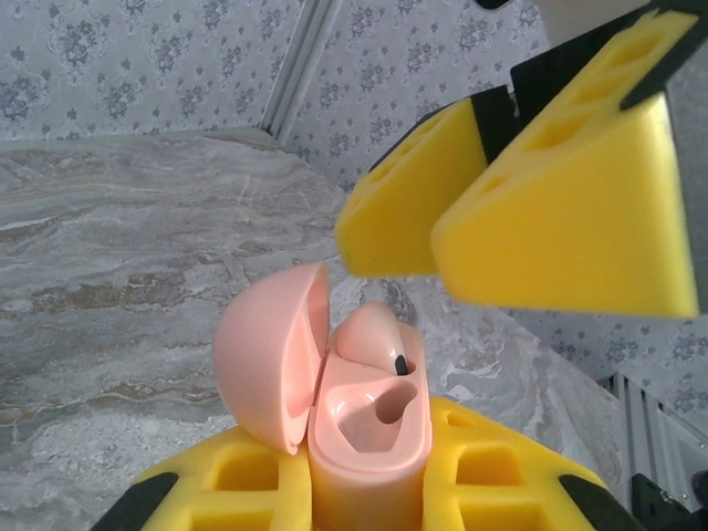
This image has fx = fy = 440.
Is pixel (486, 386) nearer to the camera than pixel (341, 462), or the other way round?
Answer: pixel (341, 462)
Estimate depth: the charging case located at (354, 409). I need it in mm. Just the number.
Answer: 77
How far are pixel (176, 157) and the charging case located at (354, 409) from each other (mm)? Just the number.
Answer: 571
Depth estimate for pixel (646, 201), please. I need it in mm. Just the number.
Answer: 62
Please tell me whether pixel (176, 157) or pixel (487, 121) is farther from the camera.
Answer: pixel (176, 157)
